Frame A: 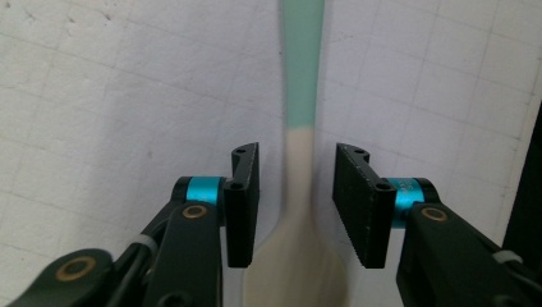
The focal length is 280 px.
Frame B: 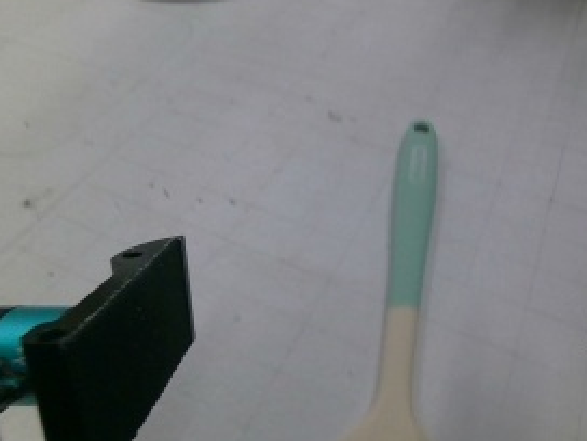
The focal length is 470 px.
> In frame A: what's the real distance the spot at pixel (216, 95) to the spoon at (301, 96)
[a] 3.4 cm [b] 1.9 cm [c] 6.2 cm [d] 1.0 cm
[a] 3.4 cm
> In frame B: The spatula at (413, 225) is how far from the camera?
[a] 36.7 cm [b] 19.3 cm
[b] 19.3 cm
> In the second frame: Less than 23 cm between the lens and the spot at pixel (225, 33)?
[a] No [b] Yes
[a] No
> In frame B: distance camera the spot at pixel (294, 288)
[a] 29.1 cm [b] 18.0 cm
[b] 18.0 cm
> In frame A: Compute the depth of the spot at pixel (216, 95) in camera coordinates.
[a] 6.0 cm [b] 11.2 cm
[b] 11.2 cm
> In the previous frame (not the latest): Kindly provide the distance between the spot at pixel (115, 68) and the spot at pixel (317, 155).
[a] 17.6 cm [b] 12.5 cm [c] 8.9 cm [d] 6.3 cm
[c] 8.9 cm
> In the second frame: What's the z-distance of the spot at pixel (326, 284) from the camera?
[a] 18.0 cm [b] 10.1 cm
[a] 18.0 cm
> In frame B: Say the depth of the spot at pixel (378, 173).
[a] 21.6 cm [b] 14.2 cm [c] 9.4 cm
[a] 21.6 cm
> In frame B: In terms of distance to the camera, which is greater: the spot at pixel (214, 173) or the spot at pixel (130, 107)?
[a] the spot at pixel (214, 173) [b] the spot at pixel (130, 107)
[b] the spot at pixel (130, 107)
